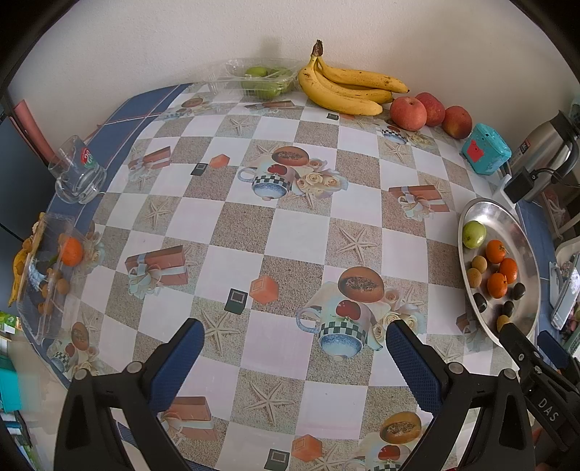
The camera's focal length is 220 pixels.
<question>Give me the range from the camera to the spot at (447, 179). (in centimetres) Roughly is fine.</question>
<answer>Approximately 30 cm</answer>
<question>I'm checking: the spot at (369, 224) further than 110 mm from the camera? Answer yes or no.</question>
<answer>Yes</answer>
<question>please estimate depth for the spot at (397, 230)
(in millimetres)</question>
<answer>Approximately 262 mm</answer>
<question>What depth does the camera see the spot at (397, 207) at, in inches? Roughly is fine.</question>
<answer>Approximately 11 in</answer>
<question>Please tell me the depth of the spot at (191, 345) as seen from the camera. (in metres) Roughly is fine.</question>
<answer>Approximately 0.09 m</answer>
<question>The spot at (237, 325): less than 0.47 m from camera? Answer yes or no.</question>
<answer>Yes</answer>
